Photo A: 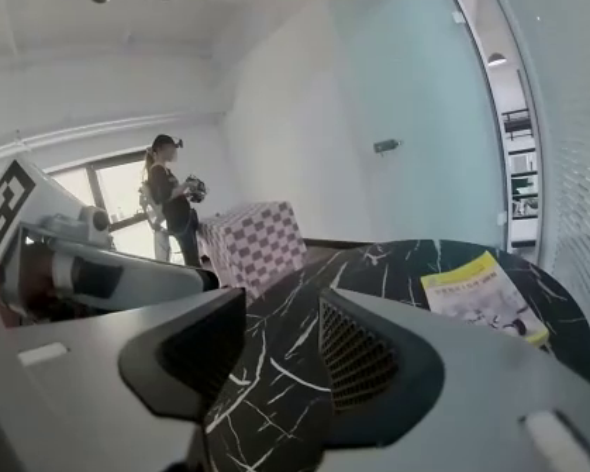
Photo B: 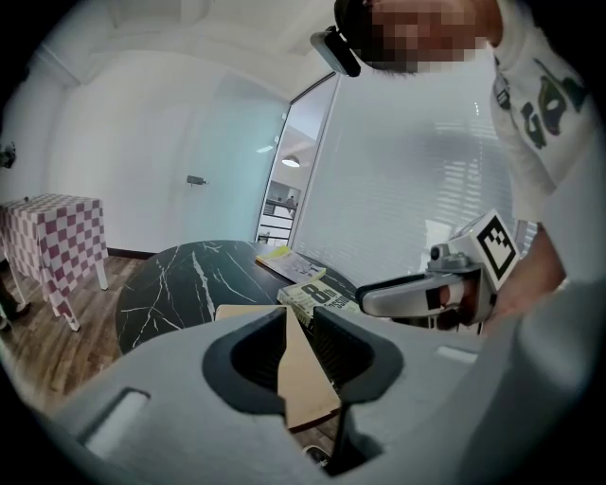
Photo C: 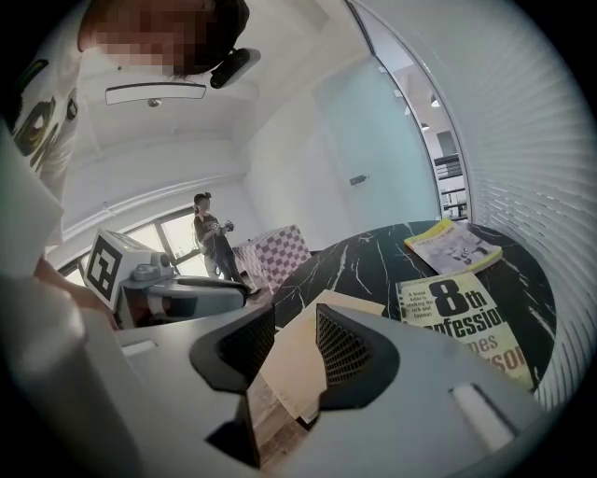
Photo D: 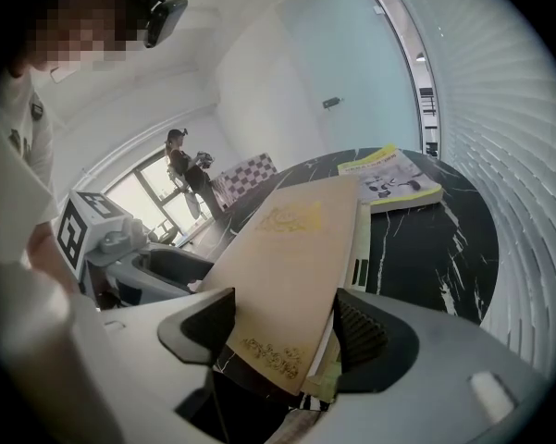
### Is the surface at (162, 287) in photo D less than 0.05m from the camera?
No

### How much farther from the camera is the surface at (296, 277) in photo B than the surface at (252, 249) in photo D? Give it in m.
0.37m

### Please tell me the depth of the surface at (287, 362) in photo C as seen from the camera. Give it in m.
Around 0.18m

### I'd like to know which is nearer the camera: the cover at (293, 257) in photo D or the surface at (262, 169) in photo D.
The cover at (293, 257) in photo D

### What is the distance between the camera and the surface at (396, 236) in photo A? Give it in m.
Around 1.81m

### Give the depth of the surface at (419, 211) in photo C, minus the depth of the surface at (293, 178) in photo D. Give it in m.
0.71m

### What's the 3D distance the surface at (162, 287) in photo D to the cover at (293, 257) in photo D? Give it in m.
Around 0.12m

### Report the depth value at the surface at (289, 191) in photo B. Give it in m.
Around 2.50m

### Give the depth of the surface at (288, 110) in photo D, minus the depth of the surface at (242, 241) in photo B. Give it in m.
0.76m

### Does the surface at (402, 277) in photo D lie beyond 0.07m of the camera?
Yes

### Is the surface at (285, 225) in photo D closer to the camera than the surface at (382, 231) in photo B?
Yes

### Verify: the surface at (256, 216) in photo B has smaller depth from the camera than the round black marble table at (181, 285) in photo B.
No

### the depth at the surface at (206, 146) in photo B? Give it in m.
Around 1.19m

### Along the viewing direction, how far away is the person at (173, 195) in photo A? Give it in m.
Around 1.63m

